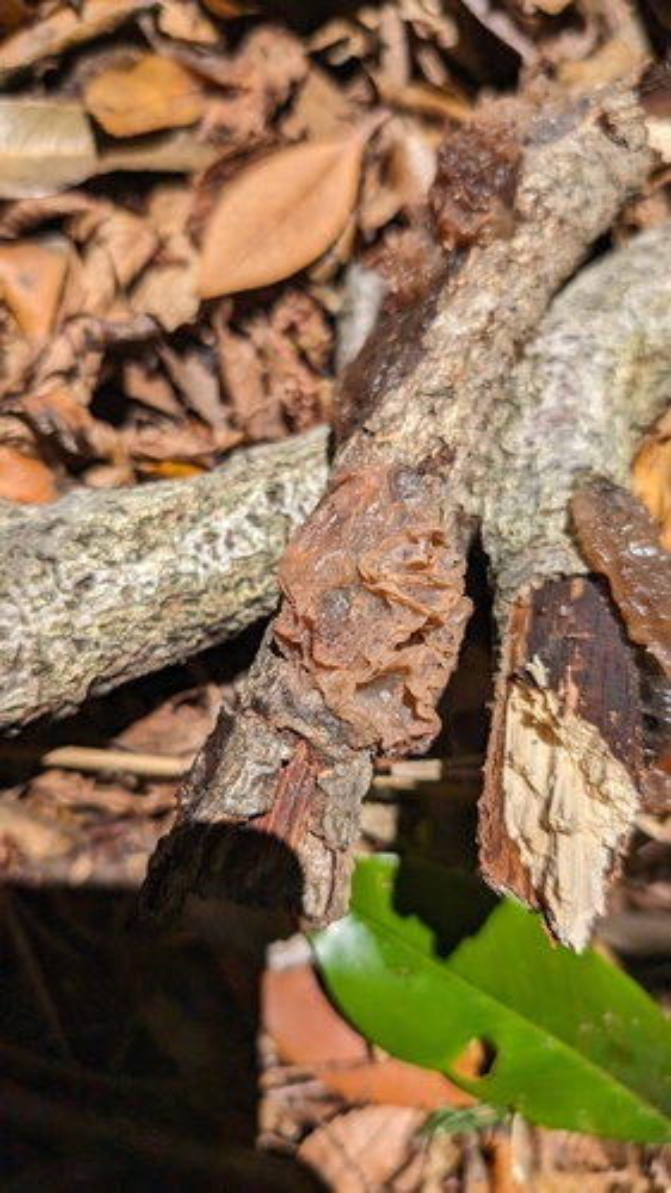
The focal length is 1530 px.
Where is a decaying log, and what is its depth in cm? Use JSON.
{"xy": [402, 554], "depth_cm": 27.0}
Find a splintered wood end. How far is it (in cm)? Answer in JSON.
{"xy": [562, 759], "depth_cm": 26.8}
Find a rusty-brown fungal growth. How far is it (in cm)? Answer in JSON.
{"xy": [376, 607], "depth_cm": 27.0}
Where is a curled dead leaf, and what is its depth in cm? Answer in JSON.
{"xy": [280, 215], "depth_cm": 35.9}
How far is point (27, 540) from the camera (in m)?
0.307
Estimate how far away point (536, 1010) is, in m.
0.314
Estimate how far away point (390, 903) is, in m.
0.323
